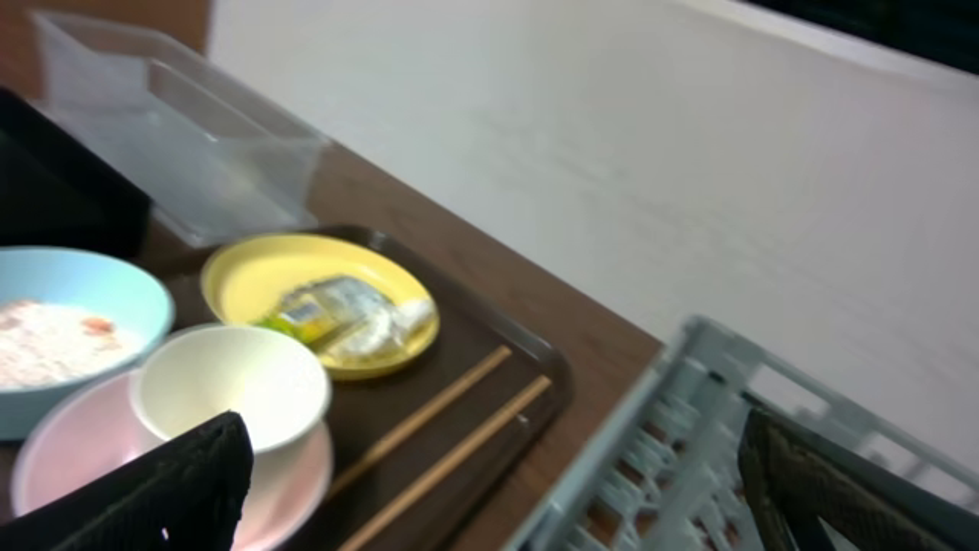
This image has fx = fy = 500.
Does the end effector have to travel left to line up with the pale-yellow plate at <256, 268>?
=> Yes
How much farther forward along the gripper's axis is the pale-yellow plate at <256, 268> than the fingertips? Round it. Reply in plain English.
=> 31 centimetres forward.
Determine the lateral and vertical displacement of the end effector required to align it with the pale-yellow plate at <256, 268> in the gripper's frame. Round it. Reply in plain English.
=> It's 20 centimetres left and 10 centimetres down in the gripper's frame.
